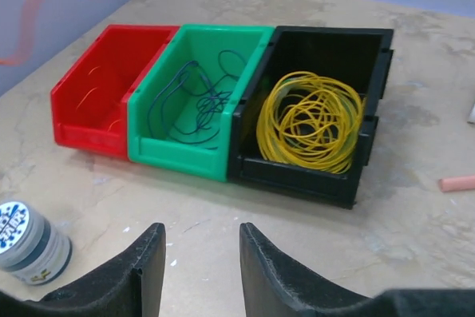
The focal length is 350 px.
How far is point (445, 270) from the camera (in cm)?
27.9
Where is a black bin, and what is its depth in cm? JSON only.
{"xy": [346, 54], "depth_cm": 37.0}
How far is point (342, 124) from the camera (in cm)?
36.4
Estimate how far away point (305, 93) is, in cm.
39.6
